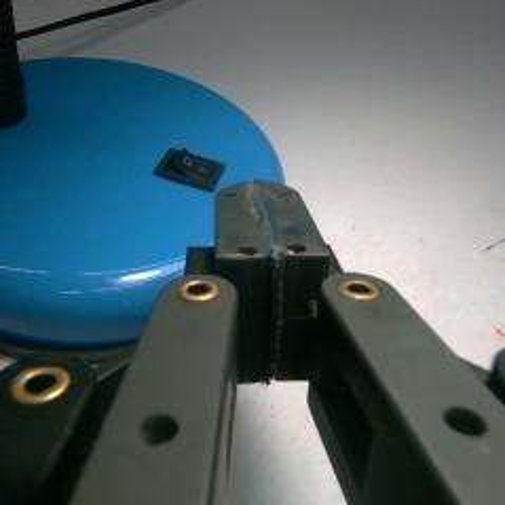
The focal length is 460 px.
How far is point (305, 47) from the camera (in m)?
0.309
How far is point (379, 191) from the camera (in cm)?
21.3
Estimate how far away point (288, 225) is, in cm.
9.1
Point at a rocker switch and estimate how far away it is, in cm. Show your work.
Pixel: (189, 165)
Opposite edges: (161, 159), (221, 179)
Size in pixels = sqrt((221 - 161)**2 + (179 - 159)**2) = 63 px
Physical size ~ 2.2 cm
Depth = focal length * physical size / size in pixels = 460 * 2.2 / 63 = 16.1 cm
